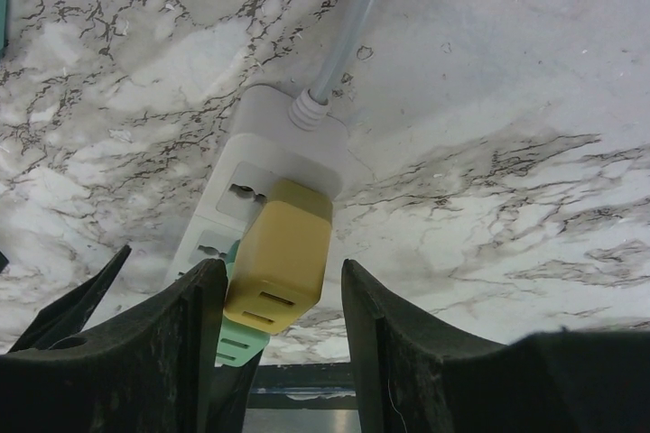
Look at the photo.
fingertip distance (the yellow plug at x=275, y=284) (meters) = 0.022
